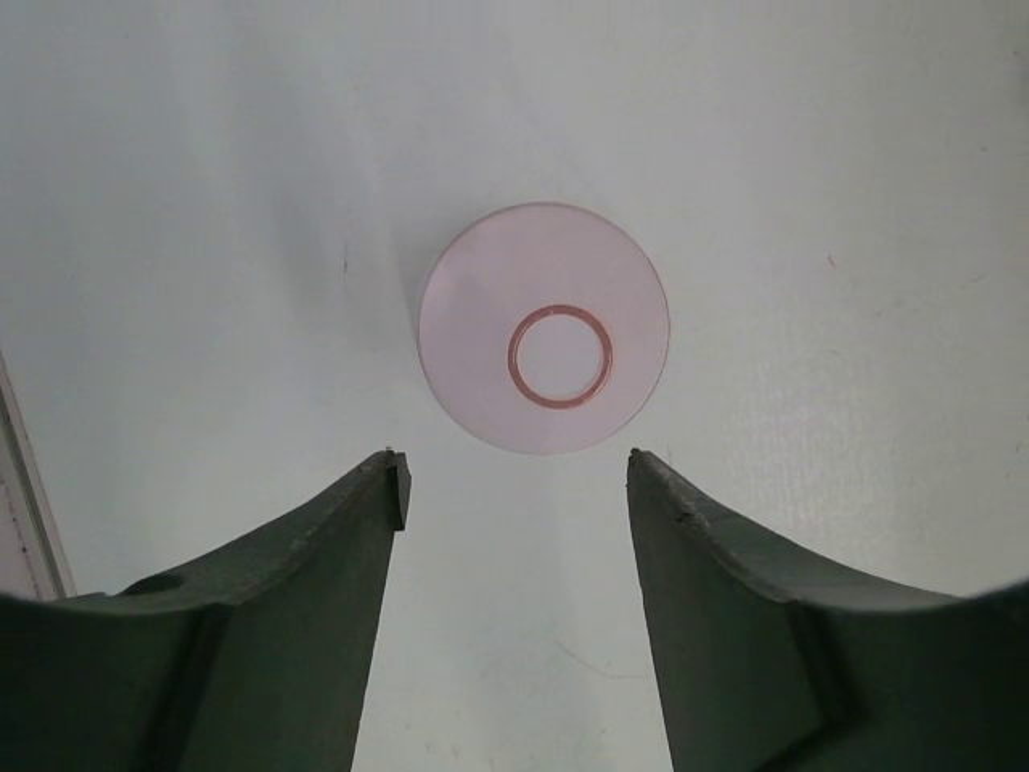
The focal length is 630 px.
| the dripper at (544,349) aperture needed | 11.3 cm. |
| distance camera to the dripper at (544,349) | 28.7 cm. |
